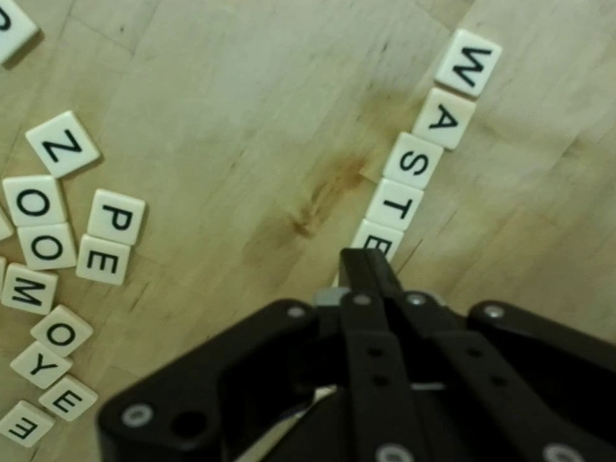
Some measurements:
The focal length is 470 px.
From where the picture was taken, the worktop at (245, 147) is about 0.178 m away.
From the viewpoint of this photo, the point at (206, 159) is 0.178 m away.
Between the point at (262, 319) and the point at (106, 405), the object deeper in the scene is the point at (262, 319).
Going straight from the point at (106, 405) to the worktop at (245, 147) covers 0.113 m.
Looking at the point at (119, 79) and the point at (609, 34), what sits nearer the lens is the point at (119, 79).
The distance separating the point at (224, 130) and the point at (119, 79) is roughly 0.041 m.
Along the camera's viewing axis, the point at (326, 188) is 0.191 m out.
